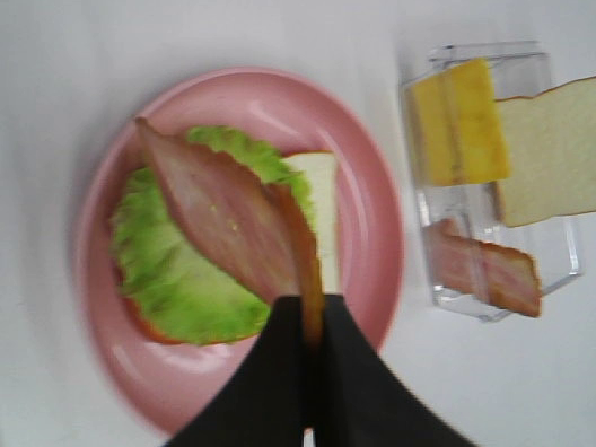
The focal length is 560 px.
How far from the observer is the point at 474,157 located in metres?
0.37

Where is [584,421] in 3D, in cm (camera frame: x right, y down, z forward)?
(27.6, 19.1, 55.2)

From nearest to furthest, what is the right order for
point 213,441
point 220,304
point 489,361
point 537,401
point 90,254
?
point 213,441 < point 90,254 < point 220,304 < point 489,361 < point 537,401

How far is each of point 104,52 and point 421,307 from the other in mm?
284

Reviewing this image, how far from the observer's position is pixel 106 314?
10.94 inches

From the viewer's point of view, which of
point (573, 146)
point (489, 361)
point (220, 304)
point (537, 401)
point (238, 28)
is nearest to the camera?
point (220, 304)

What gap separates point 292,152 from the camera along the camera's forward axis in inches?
13.85

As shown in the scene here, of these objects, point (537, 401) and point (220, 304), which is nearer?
point (220, 304)

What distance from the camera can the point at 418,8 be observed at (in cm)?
43.7

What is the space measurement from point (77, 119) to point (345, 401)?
0.828 feet

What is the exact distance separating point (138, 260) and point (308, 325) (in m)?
0.19

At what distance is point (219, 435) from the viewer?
0.234ft

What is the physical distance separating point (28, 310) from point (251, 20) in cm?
21.0

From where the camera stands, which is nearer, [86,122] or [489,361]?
[86,122]

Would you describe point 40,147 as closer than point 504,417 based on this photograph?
Yes

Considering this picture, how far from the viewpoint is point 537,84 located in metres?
0.46

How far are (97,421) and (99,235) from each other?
94 millimetres

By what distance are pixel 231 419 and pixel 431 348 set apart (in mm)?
382

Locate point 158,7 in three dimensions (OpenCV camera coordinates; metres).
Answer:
(-0.079, -0.123, 0.313)

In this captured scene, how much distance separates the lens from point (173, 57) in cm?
31.7

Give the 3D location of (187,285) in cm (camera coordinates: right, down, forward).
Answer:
(-5.6, 3.1, 28.8)

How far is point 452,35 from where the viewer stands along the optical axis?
460 mm

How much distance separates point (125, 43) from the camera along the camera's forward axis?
0.990ft
